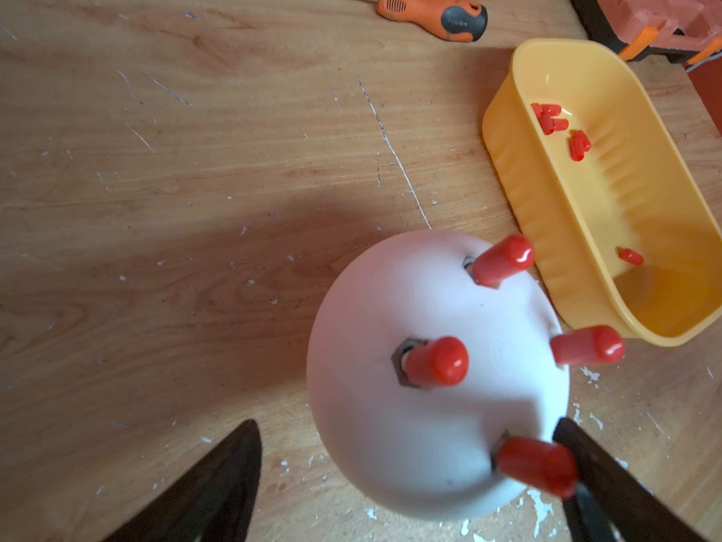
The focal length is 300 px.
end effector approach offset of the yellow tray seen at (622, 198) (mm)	252
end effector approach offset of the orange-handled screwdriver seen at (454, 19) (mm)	293
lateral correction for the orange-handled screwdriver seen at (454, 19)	right
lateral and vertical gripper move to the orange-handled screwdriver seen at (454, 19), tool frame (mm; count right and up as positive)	(48, 150)
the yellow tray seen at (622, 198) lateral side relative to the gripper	right
